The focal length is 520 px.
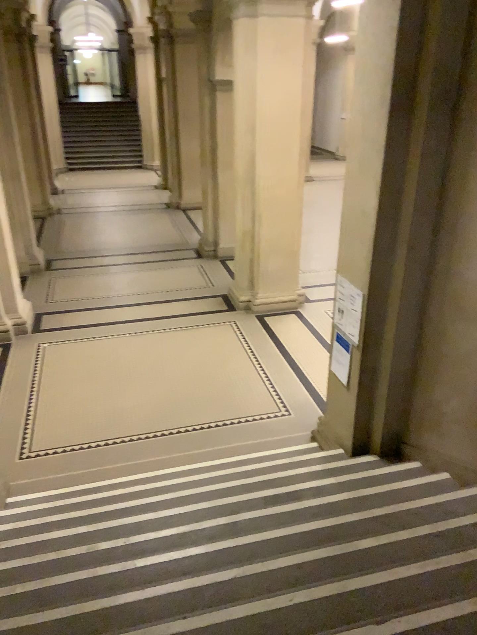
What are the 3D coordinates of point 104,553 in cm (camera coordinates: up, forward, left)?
(-137, 296, 75)

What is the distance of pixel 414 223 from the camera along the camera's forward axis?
3.50 m

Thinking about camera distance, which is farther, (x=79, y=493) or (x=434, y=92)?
(x=79, y=493)

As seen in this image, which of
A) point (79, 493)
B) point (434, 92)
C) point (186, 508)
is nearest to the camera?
point (434, 92)

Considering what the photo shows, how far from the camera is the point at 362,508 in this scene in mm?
3164

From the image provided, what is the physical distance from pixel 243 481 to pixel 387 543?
1.51m

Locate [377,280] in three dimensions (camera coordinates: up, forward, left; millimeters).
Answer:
(218, 3777, -1010)

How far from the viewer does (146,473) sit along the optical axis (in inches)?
177

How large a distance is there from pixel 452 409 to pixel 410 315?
71cm

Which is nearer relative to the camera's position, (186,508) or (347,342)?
(186,508)

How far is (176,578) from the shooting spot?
2.54 meters

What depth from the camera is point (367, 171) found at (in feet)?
12.0

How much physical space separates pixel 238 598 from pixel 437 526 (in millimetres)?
1198

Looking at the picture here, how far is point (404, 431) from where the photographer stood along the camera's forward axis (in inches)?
161

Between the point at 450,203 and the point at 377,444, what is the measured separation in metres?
1.97

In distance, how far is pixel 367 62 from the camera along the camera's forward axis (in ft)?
11.2

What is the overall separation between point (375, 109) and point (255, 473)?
9.26 feet

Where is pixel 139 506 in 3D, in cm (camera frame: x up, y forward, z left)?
(-138, 369, 69)

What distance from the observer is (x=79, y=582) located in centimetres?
263

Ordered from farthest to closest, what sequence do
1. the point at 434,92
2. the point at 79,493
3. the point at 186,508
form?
the point at 79,493 > the point at 186,508 > the point at 434,92

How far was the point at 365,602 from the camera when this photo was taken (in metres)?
2.15

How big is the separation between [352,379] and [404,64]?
7.48ft

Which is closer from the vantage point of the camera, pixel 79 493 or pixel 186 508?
pixel 186 508
